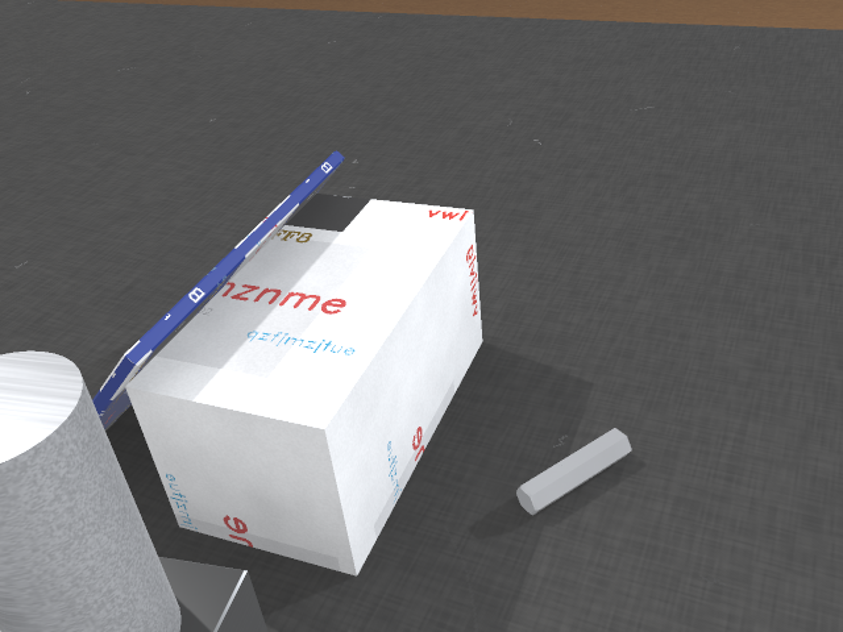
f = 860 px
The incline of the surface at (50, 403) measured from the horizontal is 0°.
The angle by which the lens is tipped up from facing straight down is 55°.
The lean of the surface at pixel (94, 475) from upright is 0°.
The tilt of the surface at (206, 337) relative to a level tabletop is 0°.
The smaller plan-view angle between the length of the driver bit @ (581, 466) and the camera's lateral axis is 35°.
